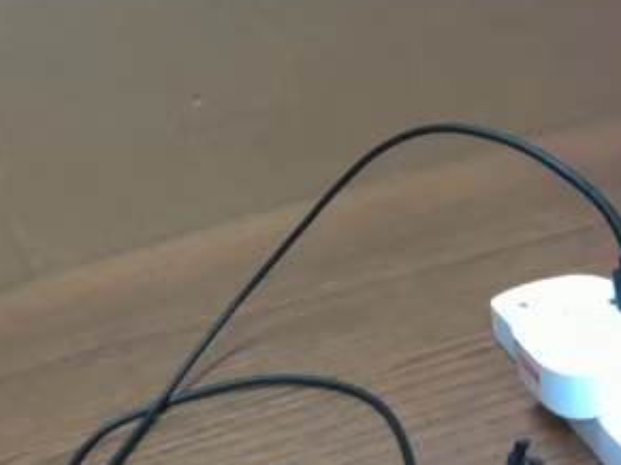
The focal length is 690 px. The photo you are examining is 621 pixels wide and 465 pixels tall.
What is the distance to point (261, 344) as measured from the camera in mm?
452

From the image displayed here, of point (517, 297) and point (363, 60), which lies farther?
point (363, 60)

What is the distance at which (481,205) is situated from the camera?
1.833ft

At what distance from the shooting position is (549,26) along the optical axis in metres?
0.63

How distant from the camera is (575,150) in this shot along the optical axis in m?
0.61

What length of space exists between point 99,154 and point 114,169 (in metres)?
0.02

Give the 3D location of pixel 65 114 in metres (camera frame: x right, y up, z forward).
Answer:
(-0.212, 0.104, 0.576)

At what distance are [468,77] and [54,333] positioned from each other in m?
0.41

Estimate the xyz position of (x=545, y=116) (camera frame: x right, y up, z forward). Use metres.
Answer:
(0.199, 0.101, 0.666)

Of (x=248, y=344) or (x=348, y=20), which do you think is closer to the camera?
(x=248, y=344)

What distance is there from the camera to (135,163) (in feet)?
1.99

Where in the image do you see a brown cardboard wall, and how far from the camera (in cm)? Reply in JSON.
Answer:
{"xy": [18, 45], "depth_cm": 54.6}

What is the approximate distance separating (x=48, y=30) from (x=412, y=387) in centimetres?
40.1

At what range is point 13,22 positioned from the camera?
1.766ft

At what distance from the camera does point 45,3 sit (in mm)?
539

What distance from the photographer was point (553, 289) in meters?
0.39

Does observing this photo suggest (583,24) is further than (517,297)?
Yes

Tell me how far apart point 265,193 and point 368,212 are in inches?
4.01
